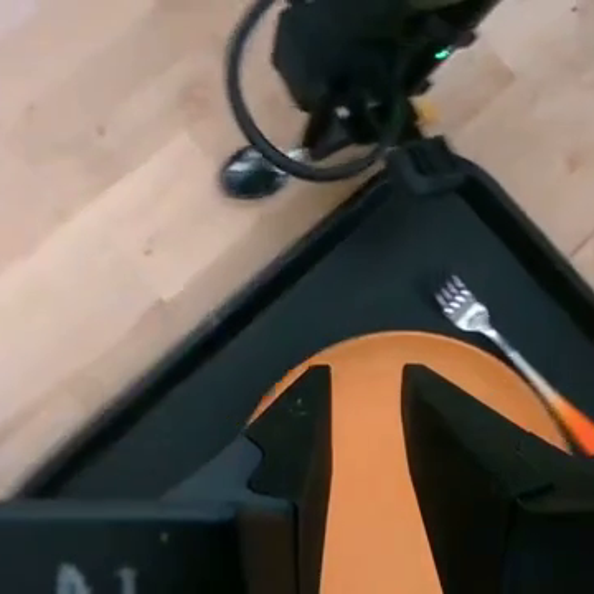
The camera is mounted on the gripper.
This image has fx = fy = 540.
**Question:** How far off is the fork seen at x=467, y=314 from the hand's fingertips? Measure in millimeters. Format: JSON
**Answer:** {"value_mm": 328}

